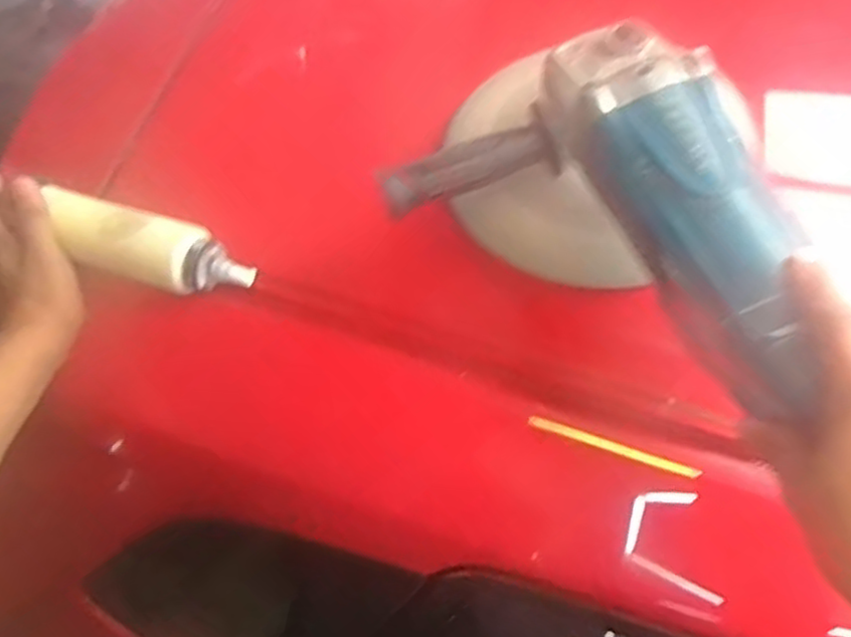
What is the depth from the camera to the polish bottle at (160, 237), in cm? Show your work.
Opposite edges: (50, 217), (258, 275)
True size across the line of sight: about 16.8 cm
Size in the image = sqrt((258 - 50)^2 + (275 - 217)^2) = 216 px
Focal length: about 710 px
Depth = focal length * true size / size in the image = 710 * 16.8 / 216 = 55.2 cm
